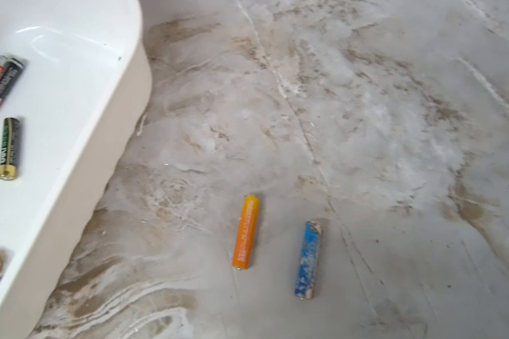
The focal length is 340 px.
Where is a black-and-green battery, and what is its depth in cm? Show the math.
Location: (13, 125)
Opposite edges: (7, 179), (13, 117)
Size in the image = sqrt((13 - 7)^2 + (179 - 117)^2) = 62 px
Actual size: about 4.4 cm
Distance = focal length * actual size / size in the image = 340 * 4.4 / 62 = 24.1 cm
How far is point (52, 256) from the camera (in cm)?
19.3
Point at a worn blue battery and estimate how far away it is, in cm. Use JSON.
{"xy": [311, 233], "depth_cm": 20.2}
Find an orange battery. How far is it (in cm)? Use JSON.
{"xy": [251, 204], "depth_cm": 21.2}
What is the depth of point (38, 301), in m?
0.201
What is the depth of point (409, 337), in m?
0.189
